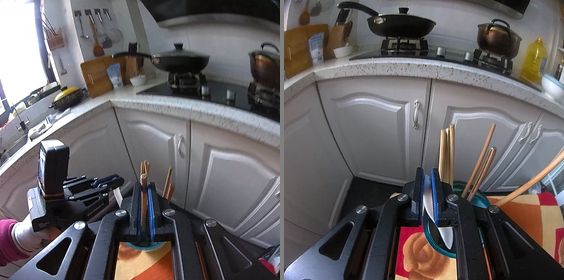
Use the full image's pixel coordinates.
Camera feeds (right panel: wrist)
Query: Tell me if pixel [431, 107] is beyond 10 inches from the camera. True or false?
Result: true
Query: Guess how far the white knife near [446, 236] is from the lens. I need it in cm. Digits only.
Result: 11.8
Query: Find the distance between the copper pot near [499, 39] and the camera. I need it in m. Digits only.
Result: 0.374
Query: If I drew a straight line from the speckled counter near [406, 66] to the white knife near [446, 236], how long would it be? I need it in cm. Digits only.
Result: 36.2
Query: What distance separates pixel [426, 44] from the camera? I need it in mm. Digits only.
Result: 512
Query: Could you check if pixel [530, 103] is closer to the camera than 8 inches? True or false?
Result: false
